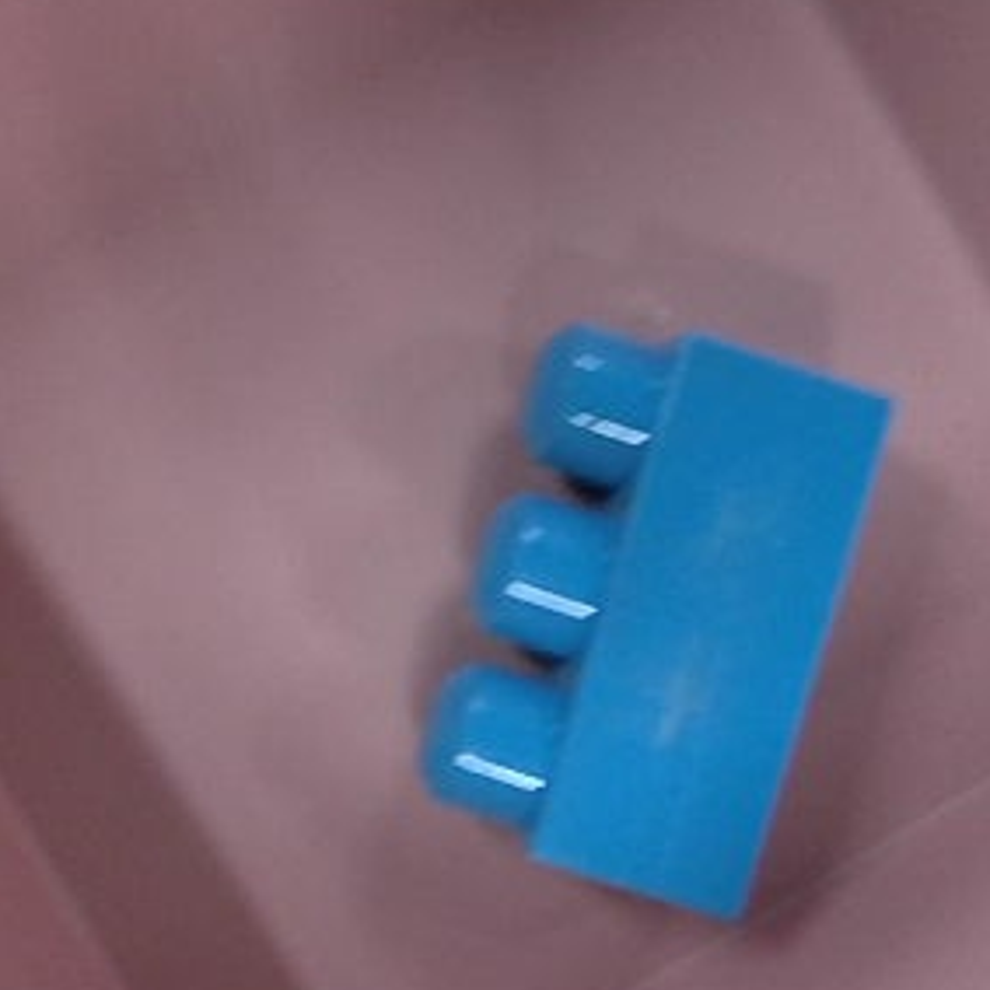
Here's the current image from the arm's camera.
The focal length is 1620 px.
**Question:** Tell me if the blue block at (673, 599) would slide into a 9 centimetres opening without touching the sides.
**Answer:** Yes

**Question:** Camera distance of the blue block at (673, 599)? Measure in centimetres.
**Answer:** 27.4 centimetres or so.

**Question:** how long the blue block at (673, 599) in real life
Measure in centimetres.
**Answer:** It measures roughly 9.2 centimetres.

